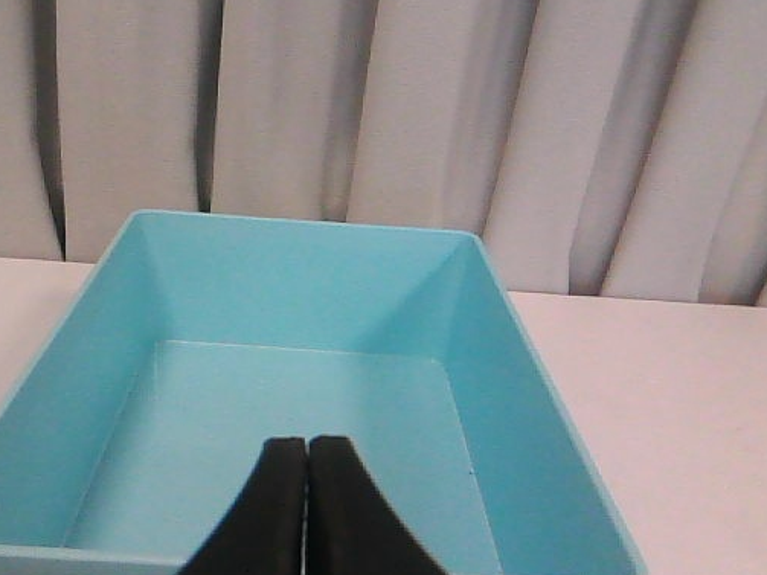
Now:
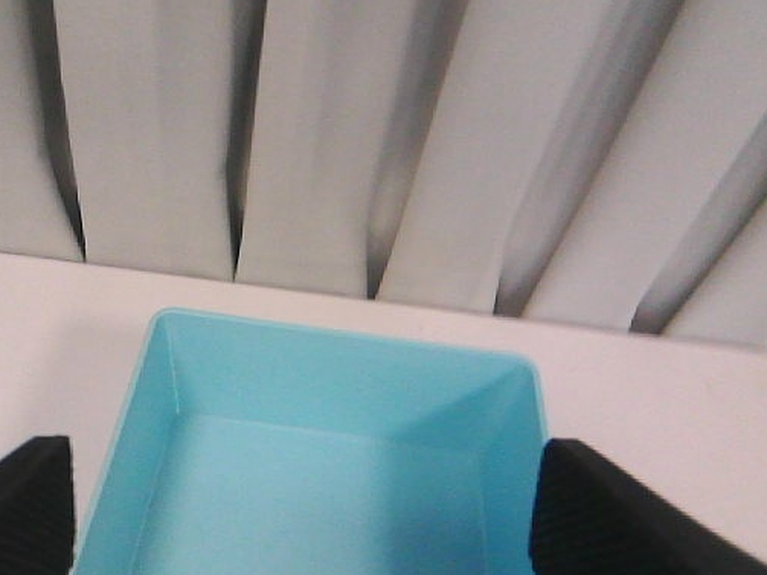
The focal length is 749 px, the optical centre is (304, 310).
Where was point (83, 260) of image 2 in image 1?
[62, 258]
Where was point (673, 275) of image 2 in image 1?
[593, 228]
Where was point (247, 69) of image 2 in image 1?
[209, 44]
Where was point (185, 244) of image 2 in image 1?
hidden
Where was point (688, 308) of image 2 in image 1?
[614, 262]
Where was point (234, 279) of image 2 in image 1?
hidden
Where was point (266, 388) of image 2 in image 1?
[236, 299]
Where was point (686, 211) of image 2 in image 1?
[586, 142]
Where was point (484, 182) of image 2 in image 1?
[413, 129]
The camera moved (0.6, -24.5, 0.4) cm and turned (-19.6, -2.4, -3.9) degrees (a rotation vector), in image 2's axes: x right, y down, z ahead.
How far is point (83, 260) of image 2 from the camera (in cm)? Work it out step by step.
Same point in image 1: (62, 258)
Lens distortion: small
Corrected for the turn = (62, 258) rotated by (19.6, 2.4, 3.9) degrees = (90, -31)
Parallax in y = -31 - 260 = -291 px
Pixels from centre = -31 - 310 = -341 px
Depth = (focal length × move down - pixels from centre × move ahead) / parallax = (749 × (-24.5) - (-341) × 0.4) / (-291) = (-18350.5 - (-136.4)) / (-291) = -18214.1 / (-291) = 62.6 cm
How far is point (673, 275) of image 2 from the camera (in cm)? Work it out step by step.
Same point in image 1: (593, 228)
Lens distortion: small
Corrected for the turn = (593, 228) rotated by (19.6, 2.4, 3.9) degrees = (676, -32)
Parallax in y = -32 - 275 = -307 px
Pixels from centre = -32 - 310 = -342 px
Depth = (focal length × move down - pixels from centre × move ahead) / parallax = (749 × (-24.5) - (-342) × 0.4) / (-307) = (-18350.5 - (-136.8)) / (-307) = -18213.7 / (-307) = 59.3 cm
